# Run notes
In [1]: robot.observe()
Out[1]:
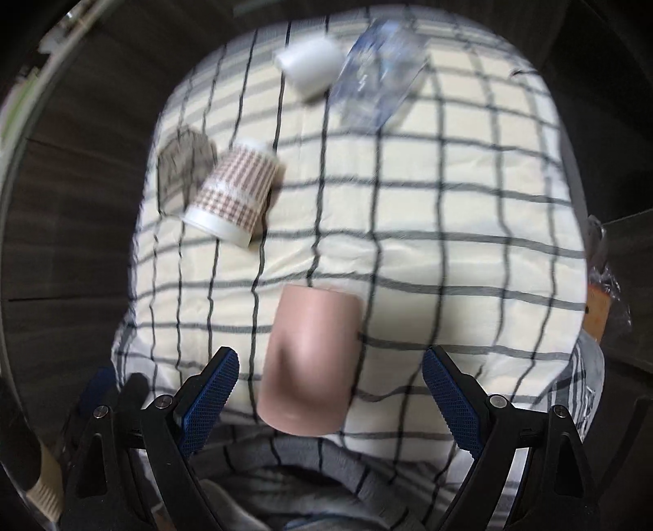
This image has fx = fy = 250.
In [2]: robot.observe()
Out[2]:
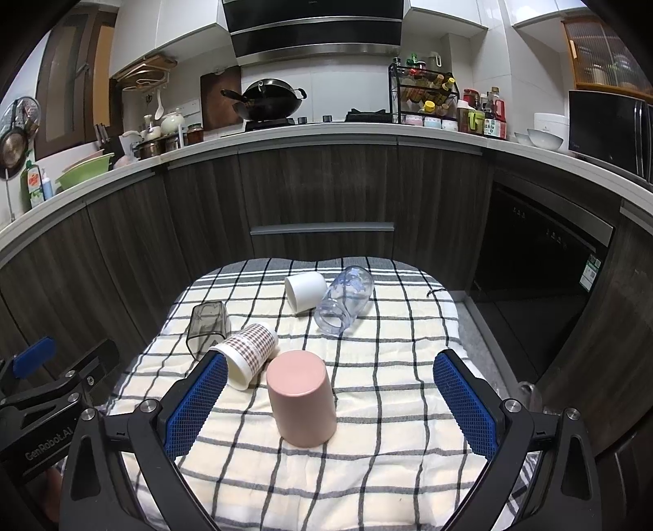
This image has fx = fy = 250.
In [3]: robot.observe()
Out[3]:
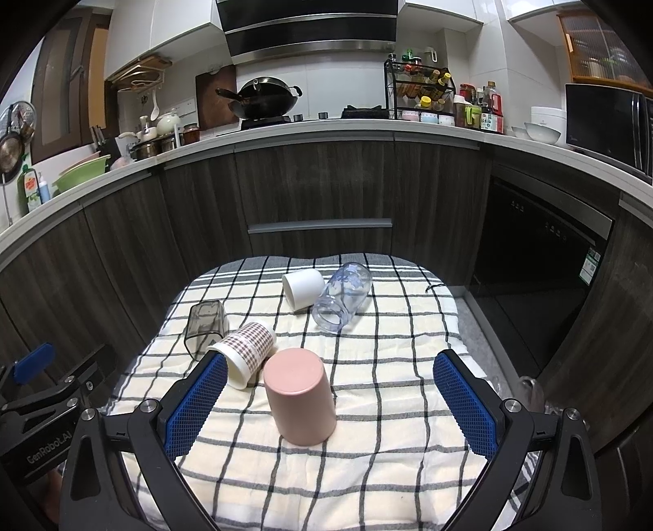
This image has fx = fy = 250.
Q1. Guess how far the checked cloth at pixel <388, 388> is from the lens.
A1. 306 millimeters

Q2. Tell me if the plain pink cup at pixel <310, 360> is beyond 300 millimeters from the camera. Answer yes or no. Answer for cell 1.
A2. no

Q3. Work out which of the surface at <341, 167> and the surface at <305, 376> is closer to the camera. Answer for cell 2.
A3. the surface at <305, 376>

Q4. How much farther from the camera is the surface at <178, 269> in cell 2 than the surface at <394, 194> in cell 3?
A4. 136 millimeters

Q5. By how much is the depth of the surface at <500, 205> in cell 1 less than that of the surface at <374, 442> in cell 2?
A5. 70 millimeters

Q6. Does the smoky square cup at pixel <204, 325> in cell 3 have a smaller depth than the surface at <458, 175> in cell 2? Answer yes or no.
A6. yes

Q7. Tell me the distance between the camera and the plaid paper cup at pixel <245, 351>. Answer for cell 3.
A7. 306 millimeters

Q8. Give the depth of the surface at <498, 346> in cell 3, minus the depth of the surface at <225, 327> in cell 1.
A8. 575 millimeters

